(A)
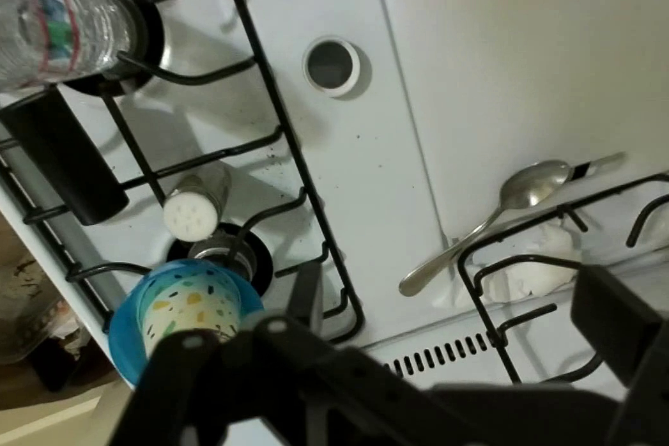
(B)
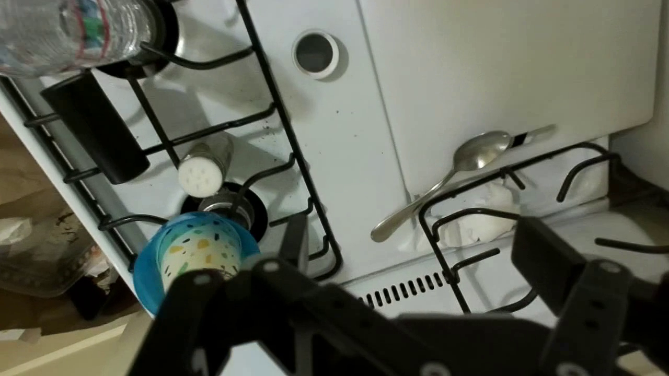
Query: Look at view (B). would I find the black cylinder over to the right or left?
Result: Left.
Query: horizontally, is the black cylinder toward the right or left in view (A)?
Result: Left.
